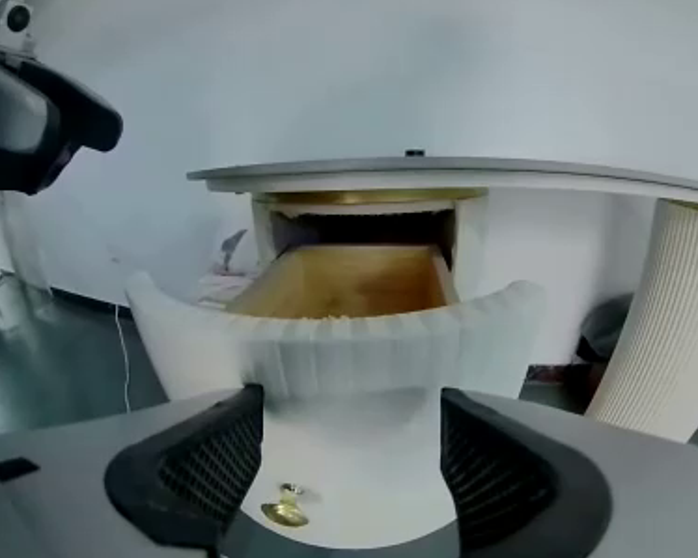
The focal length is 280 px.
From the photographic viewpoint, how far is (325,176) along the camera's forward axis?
0.209 metres

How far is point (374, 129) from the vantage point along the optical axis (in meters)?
0.724

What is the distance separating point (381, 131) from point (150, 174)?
95.9 cm

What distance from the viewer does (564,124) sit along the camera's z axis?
58.9 cm

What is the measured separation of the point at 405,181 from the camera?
0.685 ft

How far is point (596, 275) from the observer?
72.6 centimetres

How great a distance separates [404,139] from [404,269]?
0.507m

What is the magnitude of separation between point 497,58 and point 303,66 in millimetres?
553

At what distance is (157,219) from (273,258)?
0.985 metres

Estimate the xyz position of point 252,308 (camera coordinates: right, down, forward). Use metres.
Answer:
(-0.095, 0.030, 0.271)

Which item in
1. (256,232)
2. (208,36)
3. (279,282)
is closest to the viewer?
(279,282)

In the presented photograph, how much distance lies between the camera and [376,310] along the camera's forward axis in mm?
400

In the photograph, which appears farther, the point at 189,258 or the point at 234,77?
the point at 189,258

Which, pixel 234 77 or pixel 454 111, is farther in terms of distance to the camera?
pixel 234 77

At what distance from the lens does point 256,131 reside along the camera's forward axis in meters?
0.806

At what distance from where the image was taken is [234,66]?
732 mm

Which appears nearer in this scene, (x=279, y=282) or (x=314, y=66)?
(x=279, y=282)

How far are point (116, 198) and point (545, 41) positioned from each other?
5.781ft

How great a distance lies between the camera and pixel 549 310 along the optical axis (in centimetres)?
80.6

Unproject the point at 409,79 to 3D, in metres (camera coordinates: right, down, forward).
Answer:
(0.169, -0.538, 0.647)

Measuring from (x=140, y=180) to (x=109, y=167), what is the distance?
0.848ft

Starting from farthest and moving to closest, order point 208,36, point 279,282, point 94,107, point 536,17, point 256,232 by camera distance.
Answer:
point 208,36, point 536,17, point 256,232, point 279,282, point 94,107

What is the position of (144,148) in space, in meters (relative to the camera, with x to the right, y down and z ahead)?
(-0.850, -0.525, 0.934)
